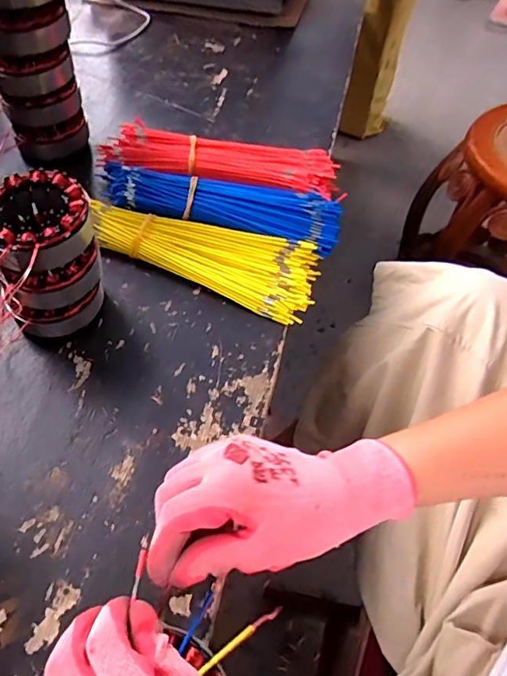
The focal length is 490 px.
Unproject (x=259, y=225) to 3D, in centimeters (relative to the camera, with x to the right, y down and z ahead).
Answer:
(0.1, -11.1, 49.6)

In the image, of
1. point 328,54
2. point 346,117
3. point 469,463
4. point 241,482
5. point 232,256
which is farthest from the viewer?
point 346,117

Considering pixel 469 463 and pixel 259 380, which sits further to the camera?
pixel 259 380

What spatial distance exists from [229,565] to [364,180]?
133.1cm

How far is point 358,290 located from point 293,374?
0.329 m

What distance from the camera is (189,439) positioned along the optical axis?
1.267 ft

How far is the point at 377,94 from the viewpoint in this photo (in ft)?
4.588

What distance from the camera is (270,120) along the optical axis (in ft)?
2.052

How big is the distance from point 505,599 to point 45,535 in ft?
1.185

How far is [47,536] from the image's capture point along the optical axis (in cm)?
33.1

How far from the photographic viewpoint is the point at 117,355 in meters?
0.423

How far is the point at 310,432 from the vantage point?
0.601 metres

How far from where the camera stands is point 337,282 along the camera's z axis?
49.53 inches

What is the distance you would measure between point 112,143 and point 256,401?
34.2cm

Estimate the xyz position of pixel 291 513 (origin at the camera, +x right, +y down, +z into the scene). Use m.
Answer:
(0.019, 0.096, 0.271)

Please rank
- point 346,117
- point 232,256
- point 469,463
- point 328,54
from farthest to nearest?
point 346,117 > point 328,54 > point 232,256 > point 469,463

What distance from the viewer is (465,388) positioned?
51.1 cm

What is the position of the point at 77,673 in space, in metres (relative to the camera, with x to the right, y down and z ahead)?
(-0.086, 0.164, 0.221)

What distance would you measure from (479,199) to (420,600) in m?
0.704

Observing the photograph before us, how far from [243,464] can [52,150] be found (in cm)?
43.8

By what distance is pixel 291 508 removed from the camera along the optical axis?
0.889ft

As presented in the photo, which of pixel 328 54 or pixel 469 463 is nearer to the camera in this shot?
pixel 469 463

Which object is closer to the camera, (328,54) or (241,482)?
(241,482)
